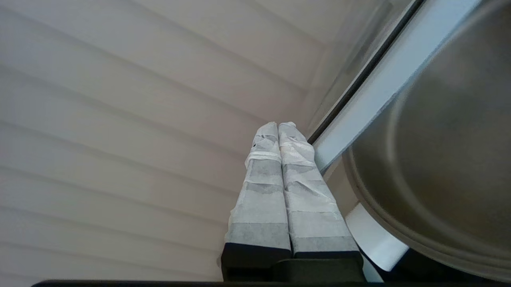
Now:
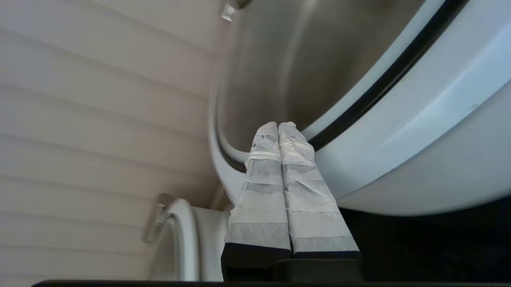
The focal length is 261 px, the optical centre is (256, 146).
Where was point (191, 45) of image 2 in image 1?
[293, 86]
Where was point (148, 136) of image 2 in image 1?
[237, 165]
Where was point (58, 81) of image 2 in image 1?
[172, 112]
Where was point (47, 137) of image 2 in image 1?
[150, 161]
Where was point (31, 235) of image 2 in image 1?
[115, 250]
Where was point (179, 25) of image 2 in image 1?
[286, 68]
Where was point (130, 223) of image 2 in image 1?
[202, 246]
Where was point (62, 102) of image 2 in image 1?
[171, 131]
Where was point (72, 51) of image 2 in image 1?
[190, 86]
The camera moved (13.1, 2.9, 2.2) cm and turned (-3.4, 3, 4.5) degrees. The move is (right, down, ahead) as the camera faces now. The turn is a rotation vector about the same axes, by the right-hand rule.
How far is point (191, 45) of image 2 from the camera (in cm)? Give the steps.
Same point in image 1: (293, 86)
Lens distortion: small
Corrected for the turn = (293, 86) rotated by (3.4, -3, -4.5) degrees = (274, 68)
Disparity in x = 274 - 191 = 83 px
Pixels from centre = 274 - 256 = 18 px
Depth = (focal length * move right - pixels from centre * move ahead) / disparity = (261 * 13.1 - 18 * 2.2) / 83 = (3419.1 - 39.6) / 83 = 3379.5 / 83 = 40.7 cm
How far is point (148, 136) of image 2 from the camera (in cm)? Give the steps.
Same point in image 1: (237, 165)
Lens distortion: small
Corrected for the turn = (237, 165) rotated by (3.4, -3, -4.5) degrees = (224, 152)
Disparity in x = 224 - 148 = 76 px
Pixels from centre = 224 - 256 = -32 px
Depth = (focal length * move right - pixels from centre * move ahead) / disparity = (261 * 13.1 - (-32) * 2.2) / 76 = (3419.1 - (-70.4)) / 76 = 3489.5 / 76 = 45.9 cm
